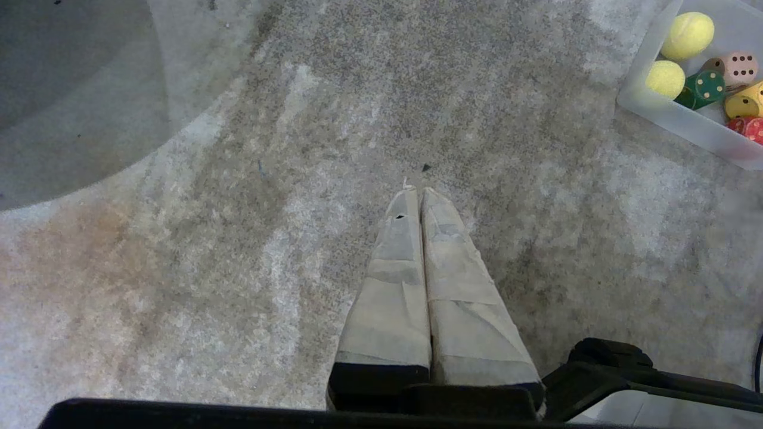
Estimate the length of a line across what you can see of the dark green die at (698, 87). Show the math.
Physical span ≈ 4.7 cm
Endpoints: (693, 75), (706, 105)
Span in the image = sqrt((706 - 693)^2 + (105 - 75)^2) = 33 px
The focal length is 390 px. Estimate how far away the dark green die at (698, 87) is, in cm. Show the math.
Depth = focal length * physical span / span in the image = 390 * 4.7 / 33 = 55.5 cm
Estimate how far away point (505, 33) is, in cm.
59.9
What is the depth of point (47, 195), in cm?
56.4
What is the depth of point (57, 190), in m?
0.565
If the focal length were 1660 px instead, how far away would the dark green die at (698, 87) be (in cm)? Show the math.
Depth = focal length * physical span / span in the image = 1660 * 4.7 / 33 = 236.4 cm
